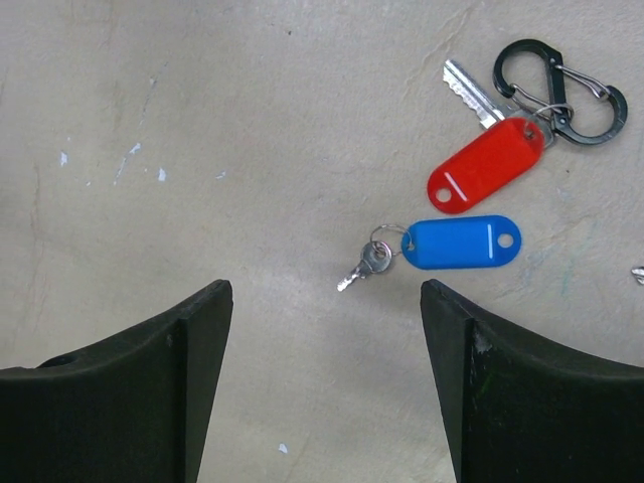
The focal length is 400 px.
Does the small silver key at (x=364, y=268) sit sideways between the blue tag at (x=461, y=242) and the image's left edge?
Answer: Yes.
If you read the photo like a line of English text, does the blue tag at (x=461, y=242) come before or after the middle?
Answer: After.
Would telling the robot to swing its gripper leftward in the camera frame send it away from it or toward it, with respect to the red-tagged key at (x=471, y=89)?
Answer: Away from it.
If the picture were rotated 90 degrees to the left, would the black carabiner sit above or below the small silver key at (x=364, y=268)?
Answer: Above.
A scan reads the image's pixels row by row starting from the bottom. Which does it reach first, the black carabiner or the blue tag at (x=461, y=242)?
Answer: The blue tag.
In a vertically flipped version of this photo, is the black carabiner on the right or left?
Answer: Right.
